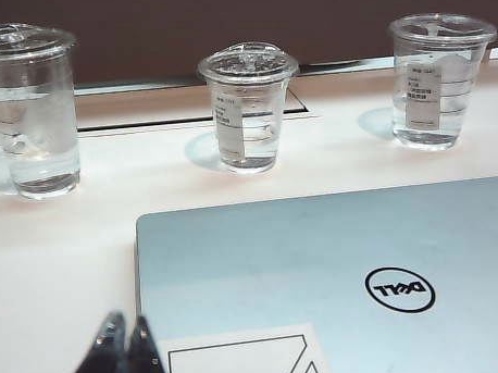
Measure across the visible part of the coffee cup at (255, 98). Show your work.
Real size ≈ 12.8 cm
Opposite edges: (242, 42), (272, 165)
Size in pixels = √((272 − 242)² + (165 − 42)²) = 127 px
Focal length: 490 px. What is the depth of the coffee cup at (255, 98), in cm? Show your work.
Distance from the camera = focal length × real size / size in pixels = 490 × 12.8 / 127 = 49.4 cm
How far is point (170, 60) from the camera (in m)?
0.721
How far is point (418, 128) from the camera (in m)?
0.515
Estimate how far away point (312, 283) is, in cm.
32.5
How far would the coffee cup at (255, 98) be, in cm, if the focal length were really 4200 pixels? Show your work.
Distance from the camera = focal length × real size / size in pixels = 4200 × 12.8 / 127 = 423.3 cm
